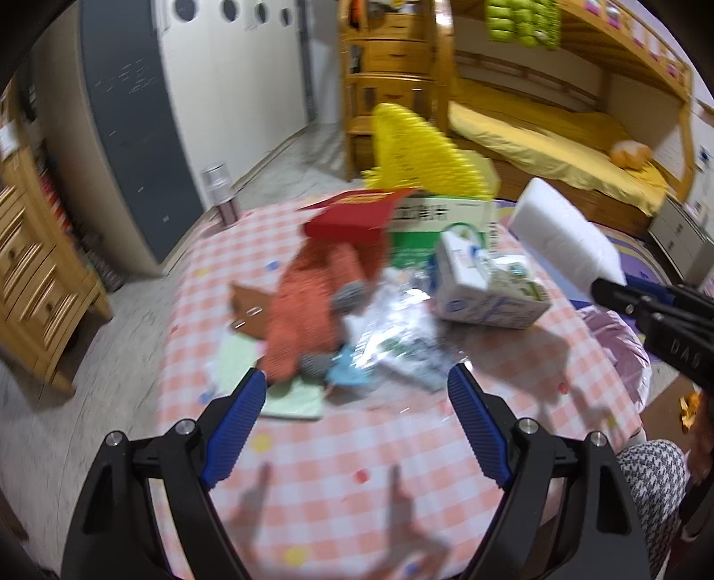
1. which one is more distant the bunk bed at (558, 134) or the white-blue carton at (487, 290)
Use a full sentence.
Of the bunk bed at (558, 134) and the white-blue carton at (487, 290), the one farther from the camera is the bunk bed.
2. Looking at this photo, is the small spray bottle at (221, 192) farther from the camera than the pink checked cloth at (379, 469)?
Yep
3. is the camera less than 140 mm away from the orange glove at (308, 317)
Nope
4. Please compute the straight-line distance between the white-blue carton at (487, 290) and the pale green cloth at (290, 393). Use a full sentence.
The real-world distance between the white-blue carton at (487, 290) and the pale green cloth at (290, 393) is approximately 162 mm.
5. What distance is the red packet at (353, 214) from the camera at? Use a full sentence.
Relative to the camera, the red packet at (353, 214) sits at a depth of 200 mm.
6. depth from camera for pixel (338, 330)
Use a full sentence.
The camera depth at pixel (338, 330) is 212 mm.
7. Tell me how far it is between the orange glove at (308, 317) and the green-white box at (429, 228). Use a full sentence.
A string stretched from the orange glove at (308, 317) to the green-white box at (429, 228) would measure 139 mm.
